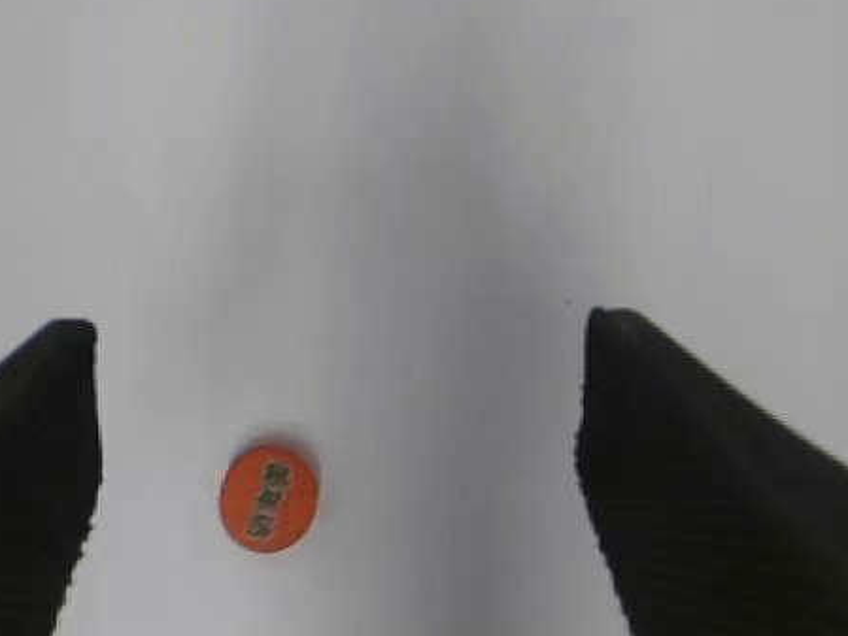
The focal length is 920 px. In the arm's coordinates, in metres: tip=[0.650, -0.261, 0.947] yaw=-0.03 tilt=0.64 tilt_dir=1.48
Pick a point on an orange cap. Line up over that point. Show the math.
Orange cap: pixel (271, 491)
Spot straight below the gripper: (310, 393)
Offset right in the picture ≈ -0.011 m
Offset up in the picture ≈ -0.026 m
Picture right, in the arm's axes = (cos(yaw), sin(yaw)) = (cos(-0.03), sin(-0.03)) = (1.000, -0.030)
Picture up, in the arm's axes = (-sin(yaw), cos(yaw)) = (0.030, 1.000)
Move = offset right * picture right + offset up * picture up = -0.011 * (1.000, -0.030) + (-0.026) * (0.030, 1.000) = (-0.012, -0.026) m
Target = tip + move = (0.650, -0.261) + (-0.012, -0.026) = (0.638, -0.287) m
Distance to move = sqrt((-0.012)^2 + (-0.026)^2) = 0.029 m
Lined up already (within 0.02 m)? 0.029 >= 0.02, so no
